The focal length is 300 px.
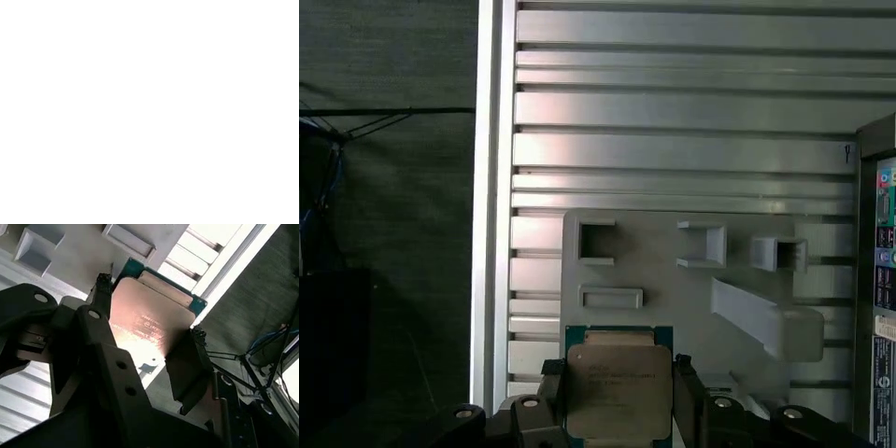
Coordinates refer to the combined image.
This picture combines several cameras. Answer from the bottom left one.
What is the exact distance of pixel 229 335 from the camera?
1.42 metres

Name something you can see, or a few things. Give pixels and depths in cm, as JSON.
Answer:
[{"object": "cpu", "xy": [147, 328], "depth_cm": 14.8}]

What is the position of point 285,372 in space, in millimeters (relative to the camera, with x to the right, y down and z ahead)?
(617, 166, 1389)

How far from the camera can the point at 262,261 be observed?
1.24 meters

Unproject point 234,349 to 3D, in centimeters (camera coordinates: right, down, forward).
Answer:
(40.9, 6.5, 146.6)

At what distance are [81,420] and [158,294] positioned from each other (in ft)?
0.26

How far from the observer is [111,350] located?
89 millimetres

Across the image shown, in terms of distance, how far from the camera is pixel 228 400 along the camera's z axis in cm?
10.5

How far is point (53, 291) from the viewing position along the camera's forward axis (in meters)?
0.35

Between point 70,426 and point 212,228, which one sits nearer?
point 70,426

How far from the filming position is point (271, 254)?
1.23 meters

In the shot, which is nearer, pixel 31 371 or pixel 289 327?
pixel 31 371

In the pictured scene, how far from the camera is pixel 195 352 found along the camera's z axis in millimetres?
138

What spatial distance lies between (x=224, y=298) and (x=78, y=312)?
127.4 cm

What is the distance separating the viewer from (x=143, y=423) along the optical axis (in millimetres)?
70

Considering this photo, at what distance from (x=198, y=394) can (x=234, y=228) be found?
0.846ft

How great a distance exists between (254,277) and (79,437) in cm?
131.8

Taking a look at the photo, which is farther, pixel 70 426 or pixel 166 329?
pixel 166 329
